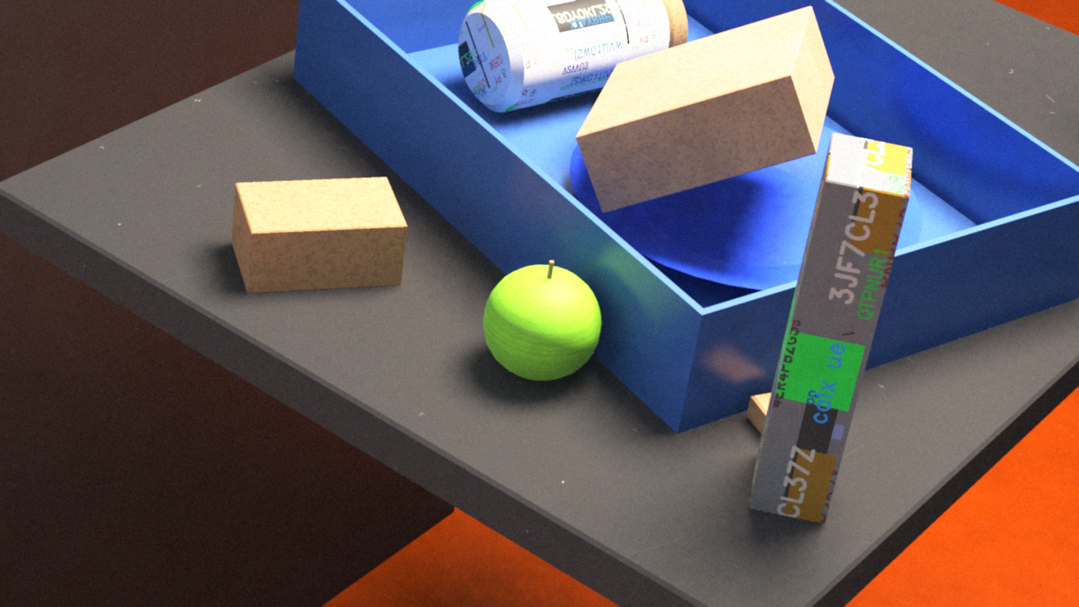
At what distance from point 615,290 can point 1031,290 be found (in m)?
0.264

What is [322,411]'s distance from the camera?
1173mm

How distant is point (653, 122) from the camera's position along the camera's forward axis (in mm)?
1228

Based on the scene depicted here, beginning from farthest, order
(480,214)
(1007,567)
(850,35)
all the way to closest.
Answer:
(1007,567) > (850,35) > (480,214)

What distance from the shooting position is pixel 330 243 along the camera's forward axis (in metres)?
1.215

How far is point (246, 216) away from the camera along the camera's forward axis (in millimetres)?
1211

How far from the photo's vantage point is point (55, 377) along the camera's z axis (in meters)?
1.639

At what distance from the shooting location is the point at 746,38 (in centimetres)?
131.7

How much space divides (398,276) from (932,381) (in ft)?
0.977

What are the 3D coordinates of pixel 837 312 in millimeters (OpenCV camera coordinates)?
(139, 4, 1051)

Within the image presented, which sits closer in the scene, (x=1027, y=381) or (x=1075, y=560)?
(x=1027, y=381)

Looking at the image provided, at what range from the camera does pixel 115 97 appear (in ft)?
5.106

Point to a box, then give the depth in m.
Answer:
(317, 234), 1.210 m

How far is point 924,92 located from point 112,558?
2.575ft

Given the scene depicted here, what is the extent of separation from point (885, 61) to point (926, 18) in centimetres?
21.9

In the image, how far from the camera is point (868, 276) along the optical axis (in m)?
1.038

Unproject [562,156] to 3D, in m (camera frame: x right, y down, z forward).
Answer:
(0.014, -0.089, 1.377)

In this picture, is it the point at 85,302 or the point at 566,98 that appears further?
the point at 85,302
